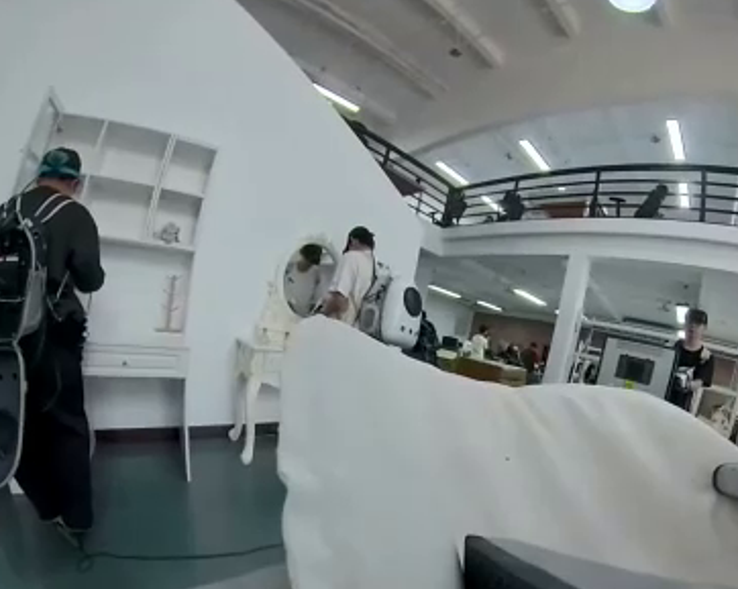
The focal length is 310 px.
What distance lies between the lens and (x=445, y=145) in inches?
242.62

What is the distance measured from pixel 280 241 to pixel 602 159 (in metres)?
6.267

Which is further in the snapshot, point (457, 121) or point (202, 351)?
point (457, 121)

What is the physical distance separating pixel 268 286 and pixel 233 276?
25.1 centimetres

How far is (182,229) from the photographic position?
1908 mm

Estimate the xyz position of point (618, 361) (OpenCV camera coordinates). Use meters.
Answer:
(1.358, 0.295, 1.324)

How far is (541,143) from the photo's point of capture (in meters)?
5.669

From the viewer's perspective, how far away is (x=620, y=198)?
334.1 centimetres

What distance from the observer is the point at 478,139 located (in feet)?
20.286

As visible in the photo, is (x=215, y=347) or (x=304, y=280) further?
(x=304, y=280)

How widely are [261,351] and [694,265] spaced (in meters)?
3.914

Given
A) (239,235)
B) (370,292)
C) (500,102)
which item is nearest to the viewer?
(370,292)

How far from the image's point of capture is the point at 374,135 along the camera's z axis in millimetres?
4541

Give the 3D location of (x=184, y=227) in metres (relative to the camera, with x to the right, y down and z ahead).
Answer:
(-1.139, -0.457, 1.918)

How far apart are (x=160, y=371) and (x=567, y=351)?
11.894ft

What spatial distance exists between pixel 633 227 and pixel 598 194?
0.856 metres

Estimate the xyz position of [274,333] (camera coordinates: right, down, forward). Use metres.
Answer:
(-0.629, 0.238, 2.060)

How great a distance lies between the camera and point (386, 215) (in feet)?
9.262

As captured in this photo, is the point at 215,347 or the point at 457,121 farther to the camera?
the point at 457,121

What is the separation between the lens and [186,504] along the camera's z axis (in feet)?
4.113

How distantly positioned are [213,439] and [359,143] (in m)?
2.548

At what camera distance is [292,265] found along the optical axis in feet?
7.797

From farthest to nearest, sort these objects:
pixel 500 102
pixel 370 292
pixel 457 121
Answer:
1. pixel 457 121
2. pixel 500 102
3. pixel 370 292
